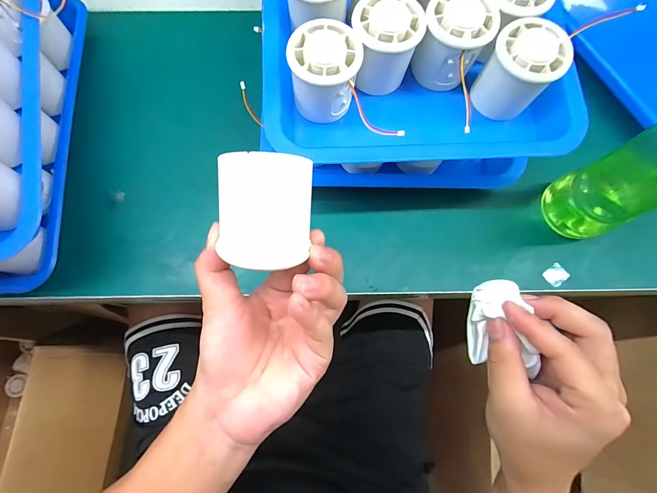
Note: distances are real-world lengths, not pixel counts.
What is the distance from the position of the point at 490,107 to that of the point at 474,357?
0.712 feet

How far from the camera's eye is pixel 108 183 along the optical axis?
13.31 inches

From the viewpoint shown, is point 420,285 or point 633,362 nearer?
point 420,285

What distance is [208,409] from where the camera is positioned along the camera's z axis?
20.4cm

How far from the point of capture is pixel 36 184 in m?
0.252

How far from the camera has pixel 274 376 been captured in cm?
20.4

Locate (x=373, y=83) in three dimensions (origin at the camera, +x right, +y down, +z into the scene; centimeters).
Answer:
(3.9, -14.0, 28.8)

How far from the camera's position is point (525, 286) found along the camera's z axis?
1.097 feet

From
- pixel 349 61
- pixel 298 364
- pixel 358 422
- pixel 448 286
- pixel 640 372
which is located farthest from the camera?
pixel 640 372

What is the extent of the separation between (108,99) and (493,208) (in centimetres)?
43.2

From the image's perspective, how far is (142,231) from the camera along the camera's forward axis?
35.6 centimetres

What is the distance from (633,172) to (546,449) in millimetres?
218

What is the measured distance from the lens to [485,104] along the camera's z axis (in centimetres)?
30.5

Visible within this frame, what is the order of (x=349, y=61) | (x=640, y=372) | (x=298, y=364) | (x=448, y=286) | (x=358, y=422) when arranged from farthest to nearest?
(x=640, y=372) > (x=358, y=422) > (x=448, y=286) > (x=349, y=61) > (x=298, y=364)

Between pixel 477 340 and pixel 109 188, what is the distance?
374 millimetres

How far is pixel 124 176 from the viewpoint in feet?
1.129

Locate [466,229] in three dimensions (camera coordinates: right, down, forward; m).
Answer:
(0.145, -0.018, 0.353)

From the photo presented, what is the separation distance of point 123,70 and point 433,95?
1.132 ft

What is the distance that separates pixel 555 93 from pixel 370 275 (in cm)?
22.5

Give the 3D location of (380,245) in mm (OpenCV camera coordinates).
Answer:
(53, 0, 344)

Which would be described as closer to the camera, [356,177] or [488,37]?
[488,37]

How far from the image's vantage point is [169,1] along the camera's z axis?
0.419 meters

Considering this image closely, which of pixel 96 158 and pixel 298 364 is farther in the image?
pixel 96 158
